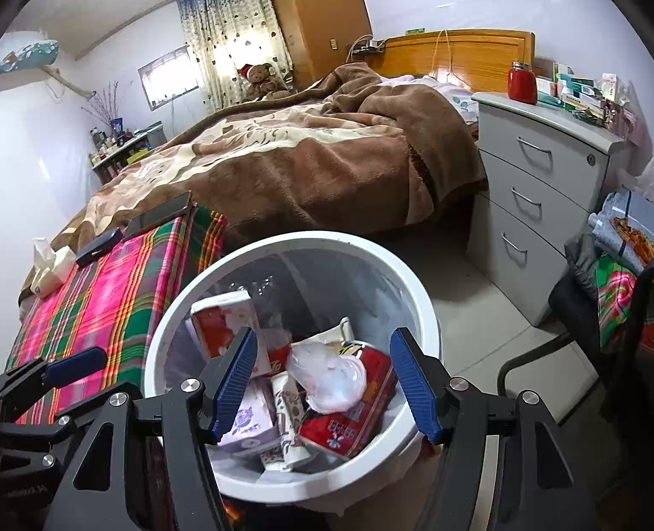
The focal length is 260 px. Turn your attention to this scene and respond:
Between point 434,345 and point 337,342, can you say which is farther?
point 337,342

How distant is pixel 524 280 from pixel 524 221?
0.572 ft

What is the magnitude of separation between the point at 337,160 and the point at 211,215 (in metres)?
0.33

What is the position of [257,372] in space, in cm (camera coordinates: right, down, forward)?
(-5.8, 9.0, 20.4)

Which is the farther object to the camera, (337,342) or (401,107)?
(401,107)

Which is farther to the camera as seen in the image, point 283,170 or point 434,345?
point 283,170

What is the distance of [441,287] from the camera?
2.597ft

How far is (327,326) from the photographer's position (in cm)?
31.3

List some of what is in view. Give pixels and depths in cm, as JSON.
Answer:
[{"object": "plastic bag", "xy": [328, 377], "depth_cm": 17.4}, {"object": "white bin", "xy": [285, 493], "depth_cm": 10.0}]

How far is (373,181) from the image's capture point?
1.993 feet

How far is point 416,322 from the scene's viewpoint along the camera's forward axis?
17.4 cm

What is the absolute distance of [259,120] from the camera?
1109mm

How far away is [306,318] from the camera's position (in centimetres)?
31.3

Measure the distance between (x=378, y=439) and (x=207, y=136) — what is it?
152.2 cm

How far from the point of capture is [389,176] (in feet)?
2.00

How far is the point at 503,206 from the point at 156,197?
92.9 cm

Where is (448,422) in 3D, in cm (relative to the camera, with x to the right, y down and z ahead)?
(3.6, 4.6, 6.2)

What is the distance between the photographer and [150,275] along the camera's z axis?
288 mm
